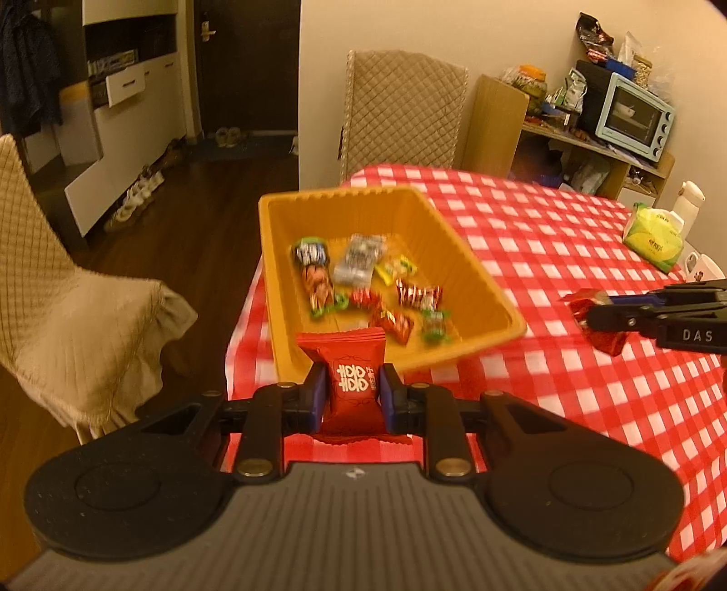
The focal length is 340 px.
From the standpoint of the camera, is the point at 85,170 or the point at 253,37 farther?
the point at 253,37

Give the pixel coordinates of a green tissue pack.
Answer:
(654, 232)

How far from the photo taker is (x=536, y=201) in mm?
623

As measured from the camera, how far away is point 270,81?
2472 millimetres

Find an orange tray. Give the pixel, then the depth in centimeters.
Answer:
(495, 291), 31.1 centimeters

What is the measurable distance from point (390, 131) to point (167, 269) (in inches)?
47.11

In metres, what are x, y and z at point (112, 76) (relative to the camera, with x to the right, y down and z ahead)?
(-1.365, -1.185, 1.246)

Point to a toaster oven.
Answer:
(634, 116)

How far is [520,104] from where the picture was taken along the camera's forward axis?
2.951 feet

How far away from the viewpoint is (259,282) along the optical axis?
40.5cm

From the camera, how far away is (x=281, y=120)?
2738 millimetres

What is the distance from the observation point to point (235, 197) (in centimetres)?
197.7

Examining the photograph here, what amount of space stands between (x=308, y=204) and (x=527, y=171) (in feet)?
4.031

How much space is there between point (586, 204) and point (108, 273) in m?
1.993

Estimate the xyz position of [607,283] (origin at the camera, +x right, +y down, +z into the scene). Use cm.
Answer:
(41.9, -0.8, 45.1)

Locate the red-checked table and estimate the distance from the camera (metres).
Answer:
(567,254), 0.495 metres

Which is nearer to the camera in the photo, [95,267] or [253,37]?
[95,267]

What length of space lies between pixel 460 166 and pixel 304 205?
125.0 centimetres

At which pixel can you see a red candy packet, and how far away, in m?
(350, 363), 0.145 m

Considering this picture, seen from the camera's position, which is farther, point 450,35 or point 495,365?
point 450,35

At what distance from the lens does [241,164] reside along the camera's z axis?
2.351m

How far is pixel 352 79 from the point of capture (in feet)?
3.280
